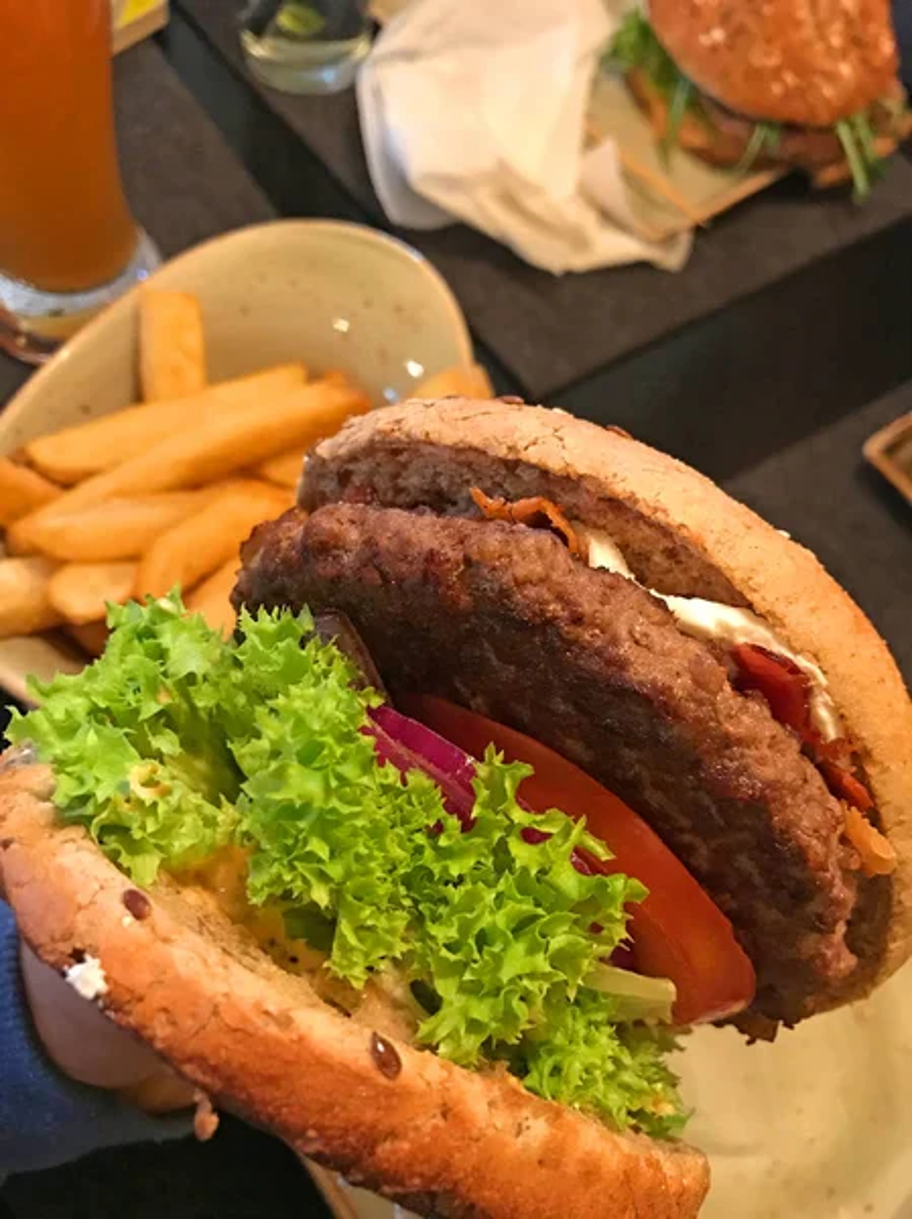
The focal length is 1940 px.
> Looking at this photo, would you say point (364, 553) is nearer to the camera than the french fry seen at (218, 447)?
Yes.
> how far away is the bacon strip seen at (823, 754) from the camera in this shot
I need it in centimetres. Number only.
30.5
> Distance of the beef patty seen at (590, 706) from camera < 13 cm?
No.
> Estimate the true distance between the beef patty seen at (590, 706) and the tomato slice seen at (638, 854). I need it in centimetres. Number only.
2.9
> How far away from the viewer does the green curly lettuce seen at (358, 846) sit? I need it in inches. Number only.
11.0
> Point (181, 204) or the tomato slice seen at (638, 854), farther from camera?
point (181, 204)
